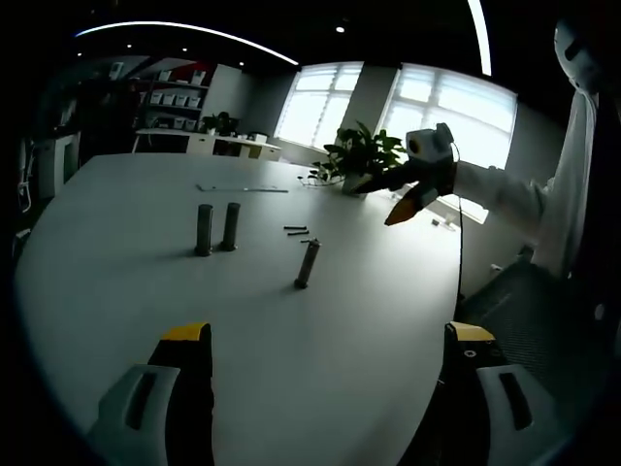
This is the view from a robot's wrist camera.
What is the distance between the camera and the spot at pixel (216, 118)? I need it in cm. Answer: around 251.8 cm
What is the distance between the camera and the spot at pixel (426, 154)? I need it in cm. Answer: around 27.4 cm
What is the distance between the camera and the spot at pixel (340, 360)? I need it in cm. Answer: around 17.0 cm
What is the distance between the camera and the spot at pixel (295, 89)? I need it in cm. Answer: around 354.8 cm
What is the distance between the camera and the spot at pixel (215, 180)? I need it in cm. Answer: around 53.4 cm
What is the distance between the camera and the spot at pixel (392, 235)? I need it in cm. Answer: around 59.6 cm
